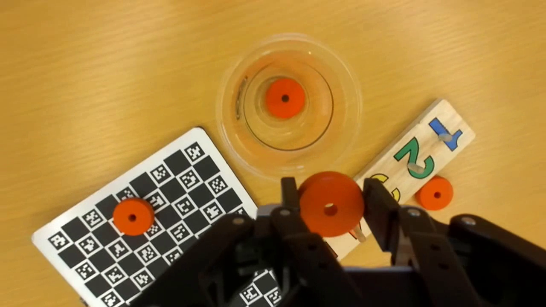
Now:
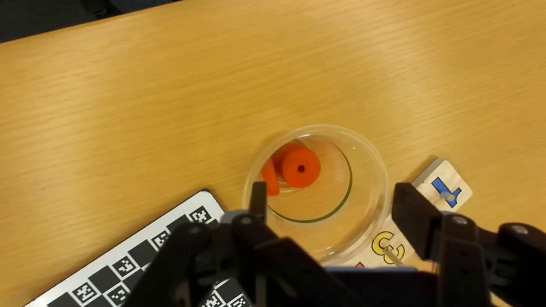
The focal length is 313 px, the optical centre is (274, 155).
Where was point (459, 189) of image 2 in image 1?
[460, 131]
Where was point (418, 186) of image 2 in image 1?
[413, 128]
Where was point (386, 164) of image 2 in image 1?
[381, 105]
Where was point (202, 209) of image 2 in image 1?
[196, 145]
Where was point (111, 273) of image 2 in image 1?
[115, 201]
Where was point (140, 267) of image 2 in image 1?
[140, 196]
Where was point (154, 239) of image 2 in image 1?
[152, 172]
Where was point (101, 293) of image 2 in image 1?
[107, 220]
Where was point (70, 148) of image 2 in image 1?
[76, 85]
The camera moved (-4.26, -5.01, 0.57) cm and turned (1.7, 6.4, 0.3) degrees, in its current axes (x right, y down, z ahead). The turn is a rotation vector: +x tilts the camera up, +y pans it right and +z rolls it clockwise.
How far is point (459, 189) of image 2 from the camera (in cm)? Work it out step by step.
Same point in image 1: (460, 131)
Lens distortion: small
Without the rotation = (460, 131) rotated by (-1.7, -6.4, -0.3) degrees = (415, 141)
Disparity in y = 141 - 189 = -48 px
Pixels from centre = 141 - 155 = -14 px
Depth = (focal length · move down - pixels from centre · move ahead) / disparity = (313 · (-5.01) - (-14) · 0.57) / (-48) = (-1568.13 - (-7.98)) / (-48) = -1560.15 / (-48) = 32.5 cm
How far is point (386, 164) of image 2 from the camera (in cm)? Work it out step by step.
Same point in image 1: (381, 105)
Lens distortion: small
Without the rotation = (381, 105) rotated by (-1.7, -6.4, -0.3) degrees = (343, 115)
Disparity in y = 115 - 164 = -49 px
Pixels from centre = 115 - 155 = -40 px
Depth = (focal length · move down - pixels from centre · move ahead) / disparity = (313 · (-5.01) - (-40) · 0.57) / (-49) = (-1568.13 - (-22.8)) / (-49) = -1545.33 / (-49) = 31.5 cm
